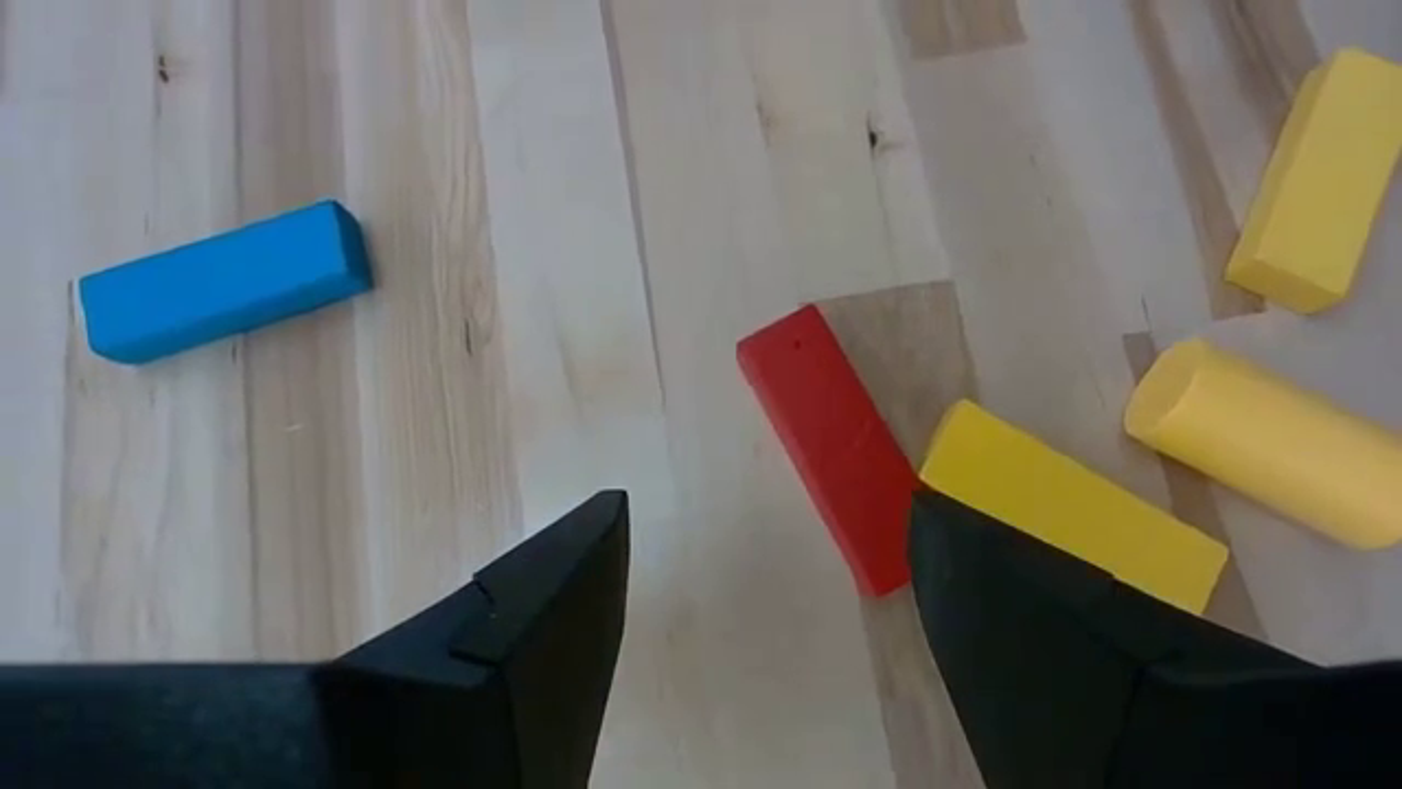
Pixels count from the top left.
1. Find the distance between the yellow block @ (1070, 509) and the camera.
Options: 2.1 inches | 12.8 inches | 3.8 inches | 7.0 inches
7.0 inches
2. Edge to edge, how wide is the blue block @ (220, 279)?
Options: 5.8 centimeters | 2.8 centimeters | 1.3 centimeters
2.8 centimeters
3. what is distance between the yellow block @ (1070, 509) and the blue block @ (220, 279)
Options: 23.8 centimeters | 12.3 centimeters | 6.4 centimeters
23.8 centimeters
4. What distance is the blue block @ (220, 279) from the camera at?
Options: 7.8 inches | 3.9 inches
7.8 inches
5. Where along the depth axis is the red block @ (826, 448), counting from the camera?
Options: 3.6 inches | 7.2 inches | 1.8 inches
7.2 inches
